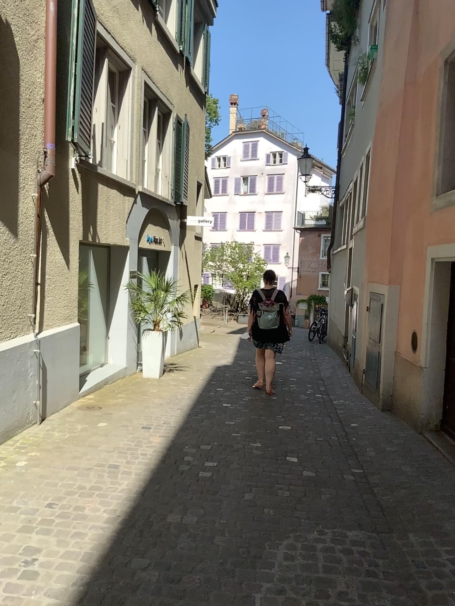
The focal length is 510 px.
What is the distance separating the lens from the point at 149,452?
412 centimetres

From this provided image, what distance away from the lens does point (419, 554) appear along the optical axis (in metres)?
2.69

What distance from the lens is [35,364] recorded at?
4.59m

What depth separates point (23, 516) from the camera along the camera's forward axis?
2869 millimetres

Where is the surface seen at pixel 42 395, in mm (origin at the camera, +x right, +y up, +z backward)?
(-1758, -891, -4789)

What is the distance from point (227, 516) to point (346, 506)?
2.65 ft

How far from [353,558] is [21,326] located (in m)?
3.24

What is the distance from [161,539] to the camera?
8.86ft

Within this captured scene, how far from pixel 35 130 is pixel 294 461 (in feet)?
12.0

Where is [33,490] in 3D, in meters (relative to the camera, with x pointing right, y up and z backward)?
(-1.25, -1.21, -3.23)

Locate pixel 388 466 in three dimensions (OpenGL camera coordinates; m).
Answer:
(1.29, -1.33, -4.07)

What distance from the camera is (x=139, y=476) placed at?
3621 millimetres

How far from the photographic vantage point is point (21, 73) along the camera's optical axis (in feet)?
13.9

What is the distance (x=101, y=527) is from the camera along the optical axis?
111 inches

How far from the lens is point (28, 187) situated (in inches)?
175
